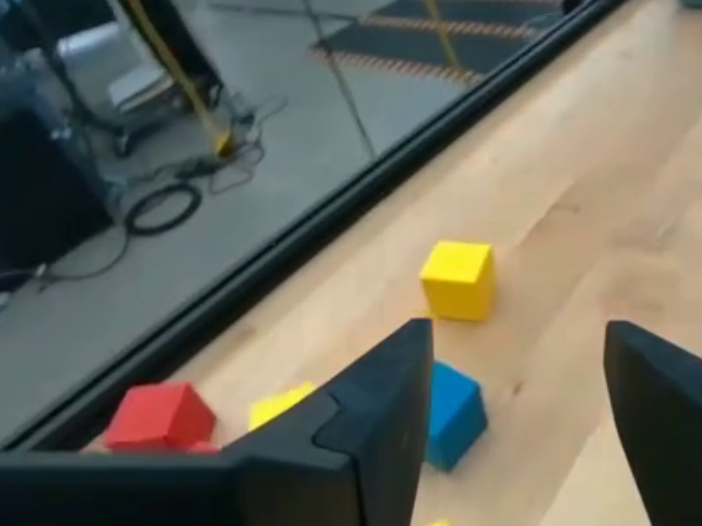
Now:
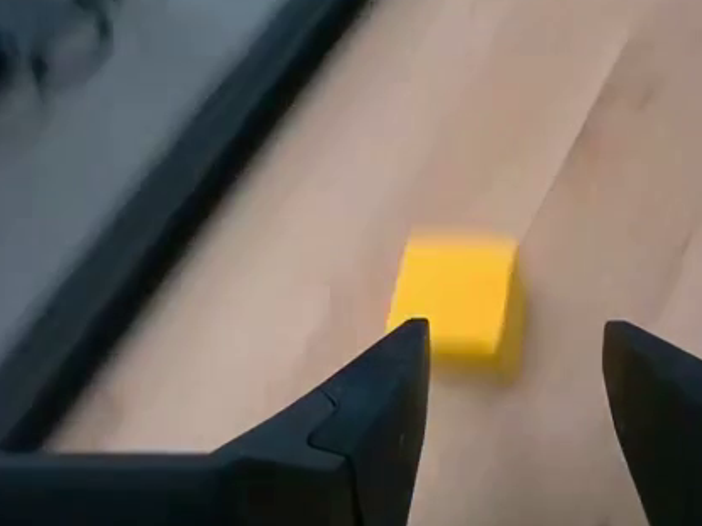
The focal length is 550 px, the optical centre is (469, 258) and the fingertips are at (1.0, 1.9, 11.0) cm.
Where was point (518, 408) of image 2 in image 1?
[485, 333]
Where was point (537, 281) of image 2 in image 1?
[505, 281]
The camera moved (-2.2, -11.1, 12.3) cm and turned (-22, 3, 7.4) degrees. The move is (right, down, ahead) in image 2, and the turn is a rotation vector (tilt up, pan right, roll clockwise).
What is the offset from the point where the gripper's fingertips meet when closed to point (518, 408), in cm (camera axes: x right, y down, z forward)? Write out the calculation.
Same point in image 1: (485, 333)
Lens distortion: small
Corrected for the turn = (485, 333) rotated by (22, -3, -7.4) degrees = (452, 118)
Disparity in y = 118 - 408 = -290 px
Pixels from centre = 118 - 258 = -140 px
Depth = (focal length × move down - pixels from centre × move ahead) / disparity = (550 × (-11.1) - (-140) × 12.3) / (-290) = (-6105 - (-1722)) / (-290) = -4383 / (-290) = 15.1 cm
Right of the camera = (x - centre x) × depth / focal length = (518 - 469) × 15.1 / 550 = 1.3 cm
Down from the camera = (y - centre y) × depth / focal length = (408 - 258) × 15.1 / 550 = 4.1 cm
From the fingertips = (right, down, depth) - fingertips = (1.3, 4.1, 15.1) - (1.0, 1.9, 11.0) = (0.3, 2.2, 4.1) cm
Between the fingers? no
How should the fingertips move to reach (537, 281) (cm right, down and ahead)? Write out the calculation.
Same point in image 1: (505, 281)
Lens distortion: small
Corrected for the turn = (505, 281) rotated by (22, -3, -7.4) degrees = (466, 60)
Disparity in y = 60 - 281 = -221 px
Pixels from centre = 60 - 258 = -198 px
Depth = (focal length × move down - pixels from centre × move ahead) / disparity = (550 × (-11.1) - (-198) × 12.3) / (-221) = (-6105 - (-2435.4)) / (-221) = -3669.6 / (-221) = 16.6 cm
Right of the camera = (x - centre x) × depth / focal length = (537 - 469) × 16.6 / 550 = 2.1 cm
Down from the camera = (y - centre y) × depth / focal length = (281 - 258) × 16.6 / 550 = 0.7 cm
From the fingertips = (right, down, depth) - fingertips = (2.1, 0.7, 16.6) - (1.0, 1.9, 11.0) = (1.1, -1.2, 5.6) cm
Between the fingers? no
